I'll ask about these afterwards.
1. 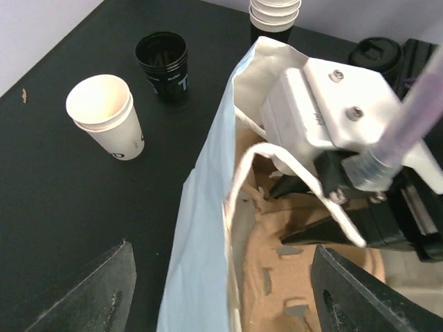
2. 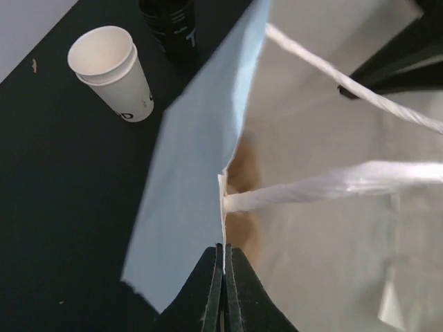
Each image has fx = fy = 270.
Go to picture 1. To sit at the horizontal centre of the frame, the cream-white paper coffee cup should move right.
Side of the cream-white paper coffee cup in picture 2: left.
